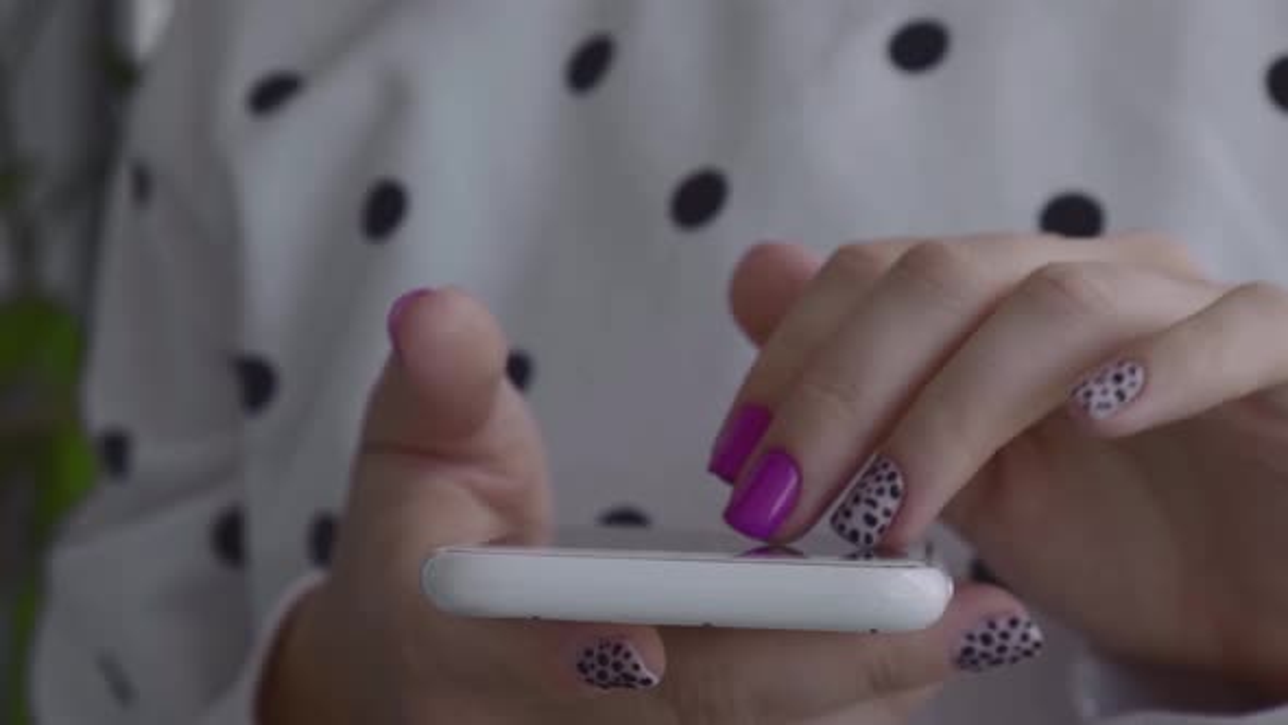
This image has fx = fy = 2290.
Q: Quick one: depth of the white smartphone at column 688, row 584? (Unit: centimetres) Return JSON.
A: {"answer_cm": 30.7}
